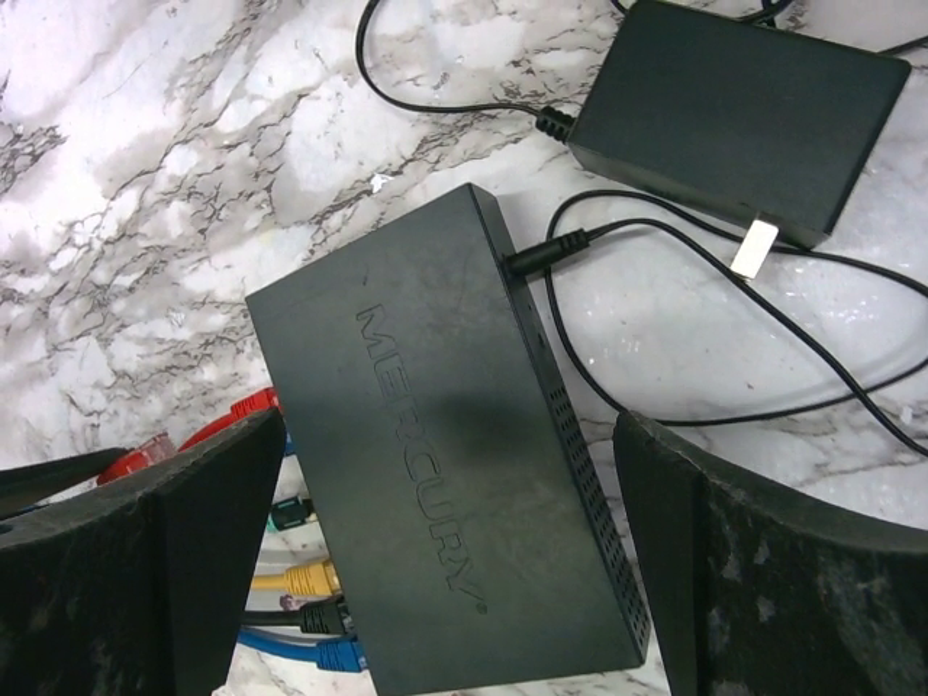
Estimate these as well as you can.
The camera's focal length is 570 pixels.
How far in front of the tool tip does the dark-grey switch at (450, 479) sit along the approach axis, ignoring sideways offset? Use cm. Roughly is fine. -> 1 centimetre
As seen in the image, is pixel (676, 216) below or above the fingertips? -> above
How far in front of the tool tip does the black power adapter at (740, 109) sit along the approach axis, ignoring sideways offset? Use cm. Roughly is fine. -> 6 centimetres
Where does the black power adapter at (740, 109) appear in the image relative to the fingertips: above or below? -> above
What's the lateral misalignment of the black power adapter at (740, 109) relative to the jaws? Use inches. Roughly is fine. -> right 3 inches
